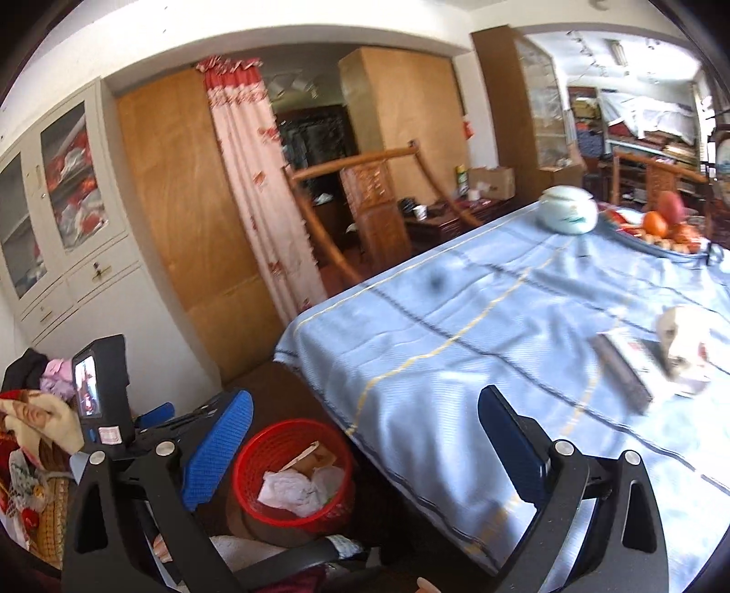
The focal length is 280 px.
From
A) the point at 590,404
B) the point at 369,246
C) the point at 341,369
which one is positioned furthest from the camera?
the point at 369,246

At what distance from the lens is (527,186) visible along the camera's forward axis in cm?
197.1

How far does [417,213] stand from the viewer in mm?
1849

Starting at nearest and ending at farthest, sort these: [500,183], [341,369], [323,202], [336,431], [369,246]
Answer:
[341,369]
[336,431]
[369,246]
[500,183]
[323,202]

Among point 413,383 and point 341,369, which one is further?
point 341,369

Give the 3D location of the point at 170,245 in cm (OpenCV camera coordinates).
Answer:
(-106.5, -35.3, 122.5)

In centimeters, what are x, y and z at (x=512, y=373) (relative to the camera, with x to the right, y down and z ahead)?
(13.4, 5.8, 22.9)

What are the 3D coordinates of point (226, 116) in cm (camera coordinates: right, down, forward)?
(-76.9, -106.4, 112.2)

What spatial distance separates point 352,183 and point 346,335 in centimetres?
69.6

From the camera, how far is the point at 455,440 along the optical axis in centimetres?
17.8

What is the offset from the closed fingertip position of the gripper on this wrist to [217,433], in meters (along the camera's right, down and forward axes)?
(-0.050, 0.004, -0.053)

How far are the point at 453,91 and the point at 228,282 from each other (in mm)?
2464

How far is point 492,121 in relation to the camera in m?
1.88

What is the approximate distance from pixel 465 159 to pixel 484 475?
8.990ft

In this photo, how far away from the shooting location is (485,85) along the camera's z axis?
1.70 metres

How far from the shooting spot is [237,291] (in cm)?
154.1

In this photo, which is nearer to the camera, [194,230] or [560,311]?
[560,311]

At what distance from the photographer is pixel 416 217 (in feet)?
6.14

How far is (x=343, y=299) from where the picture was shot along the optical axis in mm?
388

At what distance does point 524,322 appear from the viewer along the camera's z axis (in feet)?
0.92

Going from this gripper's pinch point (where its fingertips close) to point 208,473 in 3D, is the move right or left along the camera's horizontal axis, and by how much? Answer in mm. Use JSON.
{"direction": "left", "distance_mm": 51}

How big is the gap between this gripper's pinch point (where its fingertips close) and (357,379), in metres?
0.13

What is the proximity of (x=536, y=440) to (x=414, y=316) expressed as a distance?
0.873 feet

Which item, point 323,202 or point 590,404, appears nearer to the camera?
point 590,404

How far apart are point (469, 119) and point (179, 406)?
3.11 m

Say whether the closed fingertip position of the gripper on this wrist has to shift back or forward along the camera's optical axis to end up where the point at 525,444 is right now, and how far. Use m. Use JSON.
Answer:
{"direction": "back", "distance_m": 0.060}

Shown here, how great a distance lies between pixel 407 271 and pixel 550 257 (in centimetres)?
25.2
